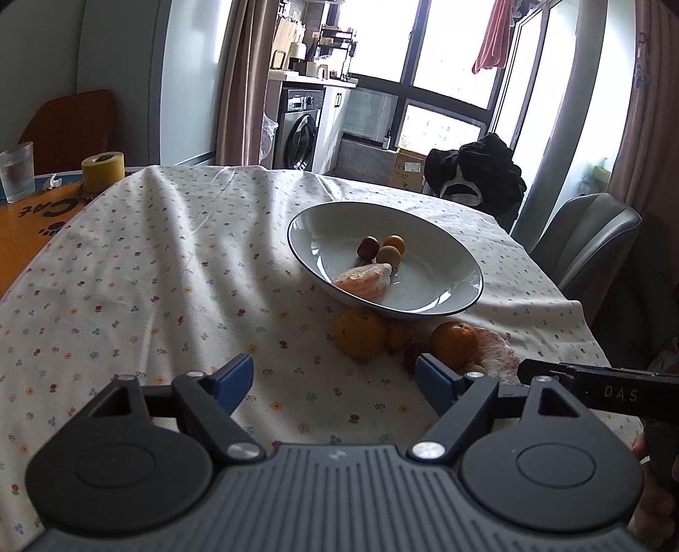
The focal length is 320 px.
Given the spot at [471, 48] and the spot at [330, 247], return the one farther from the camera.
The spot at [471, 48]

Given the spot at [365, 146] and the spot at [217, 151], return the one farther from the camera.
The spot at [365, 146]

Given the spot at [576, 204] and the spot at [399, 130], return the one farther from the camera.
The spot at [399, 130]

